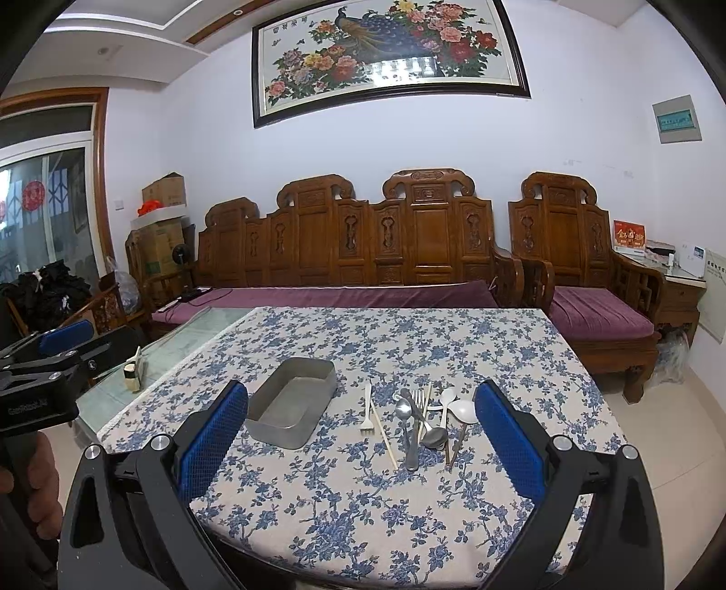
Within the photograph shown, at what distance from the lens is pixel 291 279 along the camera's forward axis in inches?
68.51

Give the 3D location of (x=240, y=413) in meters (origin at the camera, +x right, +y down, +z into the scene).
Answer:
(-0.049, 0.044, 0.101)

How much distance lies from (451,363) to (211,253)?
1.966 m

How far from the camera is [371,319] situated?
0.876 meters

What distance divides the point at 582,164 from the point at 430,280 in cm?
123.5

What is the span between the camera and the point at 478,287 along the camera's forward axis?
4.391 feet

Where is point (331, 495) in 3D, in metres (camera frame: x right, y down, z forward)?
(-0.043, 0.267, 0.328)

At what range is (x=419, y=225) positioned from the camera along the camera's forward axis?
1486 mm

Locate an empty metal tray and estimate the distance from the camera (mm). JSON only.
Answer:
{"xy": [293, 402], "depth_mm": 534}

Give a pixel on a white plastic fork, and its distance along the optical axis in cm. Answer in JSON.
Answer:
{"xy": [366, 411], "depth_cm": 48.8}

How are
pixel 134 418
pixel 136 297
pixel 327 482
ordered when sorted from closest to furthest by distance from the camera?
pixel 327 482, pixel 134 418, pixel 136 297

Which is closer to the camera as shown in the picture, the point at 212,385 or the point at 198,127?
the point at 212,385

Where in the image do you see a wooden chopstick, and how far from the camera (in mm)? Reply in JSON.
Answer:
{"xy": [385, 436], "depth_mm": 428}

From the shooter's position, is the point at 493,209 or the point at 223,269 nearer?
the point at 493,209

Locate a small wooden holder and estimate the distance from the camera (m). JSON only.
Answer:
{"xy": [134, 370], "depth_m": 0.558}

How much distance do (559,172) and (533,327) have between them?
1.159 meters

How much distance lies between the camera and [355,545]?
0.820 feet

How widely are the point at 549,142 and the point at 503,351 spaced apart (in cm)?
139.3

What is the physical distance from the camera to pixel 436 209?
144.7 centimetres

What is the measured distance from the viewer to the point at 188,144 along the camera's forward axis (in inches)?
68.64

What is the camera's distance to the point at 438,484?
32.8 centimetres
